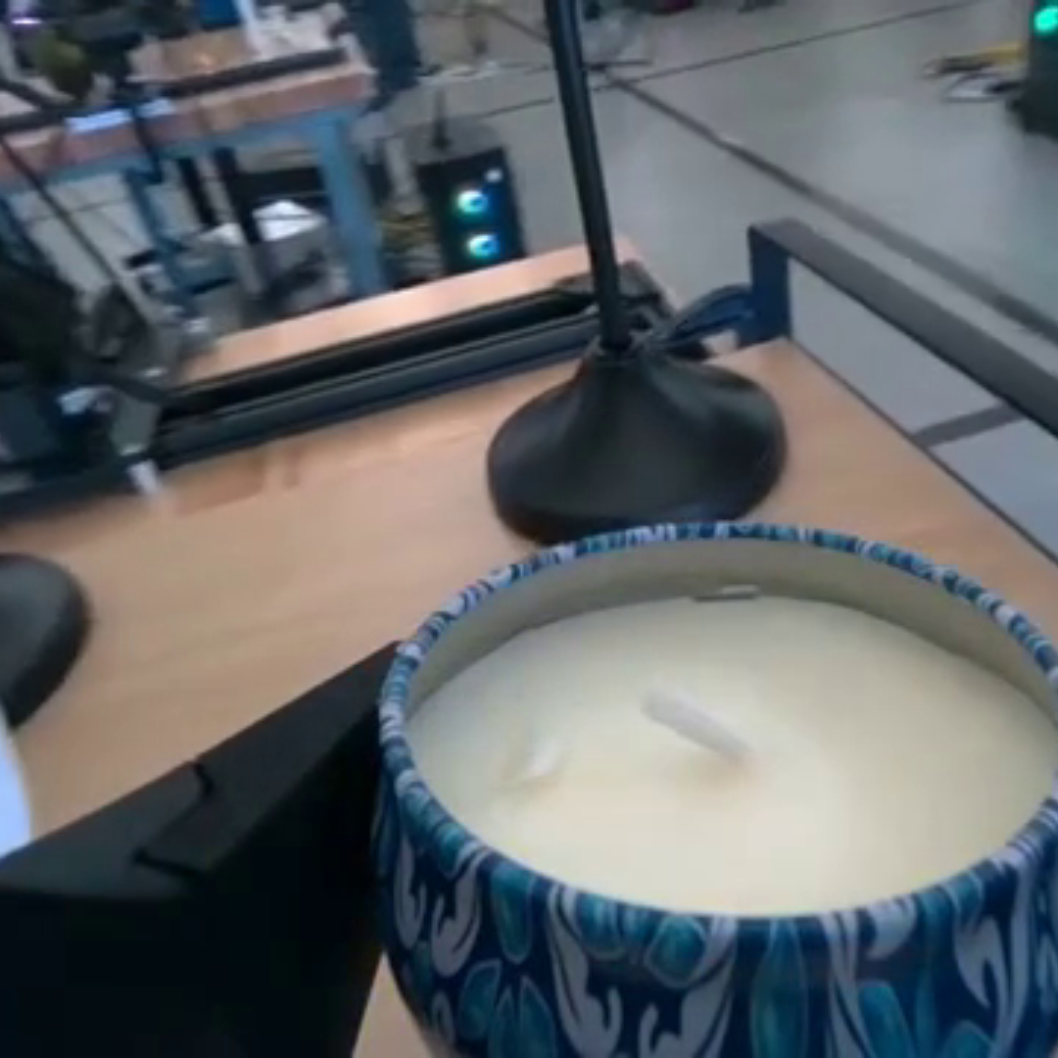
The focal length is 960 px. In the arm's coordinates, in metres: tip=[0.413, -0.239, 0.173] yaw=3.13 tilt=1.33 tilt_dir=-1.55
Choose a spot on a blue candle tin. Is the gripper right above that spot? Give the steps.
Blue candle tin: pixel (733, 780)
Spot straight below the gripper: (717, 688)
Error right in the image ≈ 0.001 m
Error up in the image ≈ -0.025 m
Image right, in the arm's axes = (cos(yaw), sin(yaw)) = (cos(3.13), sin(3.13)) = (-1.000, 0.012)
Image up, in the arm's axes = (-sin(yaw), cos(yaw)) = (-0.012, -1.000)
Move = error right × image right + error up × image up = 0.001 × (-1.000, 0.012) + (-0.025) × (-0.012, -1.000) = (-0.001, 0.025) m
Target = tip + move = (0.413, -0.239) + (-0.001, 0.025) = (0.412, -0.214) m
Distance to move = √((-0.001)² + 0.025²) = 0.025 m
Lined up (within 0.02 m)? 0.025 ≥ 0.02, so no
